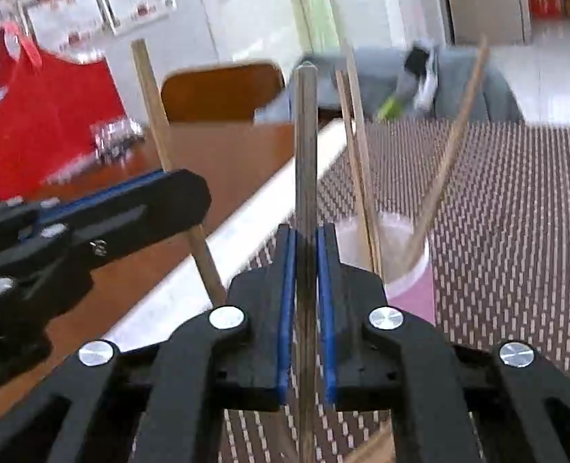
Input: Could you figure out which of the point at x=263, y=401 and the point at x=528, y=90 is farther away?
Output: The point at x=528, y=90
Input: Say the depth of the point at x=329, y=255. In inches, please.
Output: 4.2 inches
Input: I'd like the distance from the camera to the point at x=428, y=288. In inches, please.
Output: 10.5 inches
